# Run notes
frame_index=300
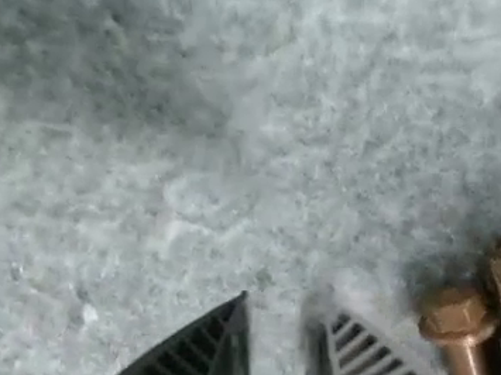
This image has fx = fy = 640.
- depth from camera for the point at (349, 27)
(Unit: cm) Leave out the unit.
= 16.3
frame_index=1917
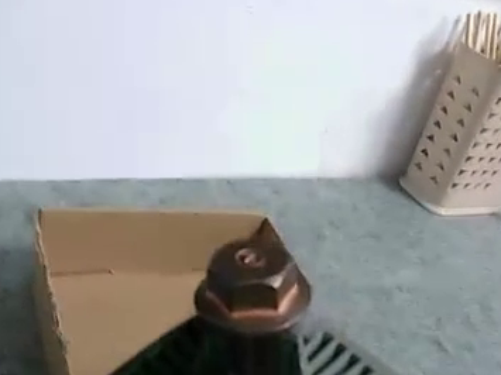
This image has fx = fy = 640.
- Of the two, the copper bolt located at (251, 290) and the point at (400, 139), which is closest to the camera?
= copper bolt located at (251, 290)
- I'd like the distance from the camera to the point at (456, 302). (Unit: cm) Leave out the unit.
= 51.6
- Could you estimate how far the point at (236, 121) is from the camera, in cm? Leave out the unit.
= 56.2
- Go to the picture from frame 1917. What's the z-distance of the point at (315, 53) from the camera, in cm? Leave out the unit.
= 55.9
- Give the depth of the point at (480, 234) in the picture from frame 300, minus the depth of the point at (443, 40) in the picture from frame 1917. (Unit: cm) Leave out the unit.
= -45.0
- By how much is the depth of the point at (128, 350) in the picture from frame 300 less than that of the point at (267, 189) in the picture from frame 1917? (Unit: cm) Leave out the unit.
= 41.9
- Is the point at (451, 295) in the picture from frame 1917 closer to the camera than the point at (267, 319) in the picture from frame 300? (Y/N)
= N.
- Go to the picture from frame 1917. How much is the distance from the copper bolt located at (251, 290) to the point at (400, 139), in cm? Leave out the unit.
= 58.5
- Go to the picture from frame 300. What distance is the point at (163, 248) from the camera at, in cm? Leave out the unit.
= 17.4
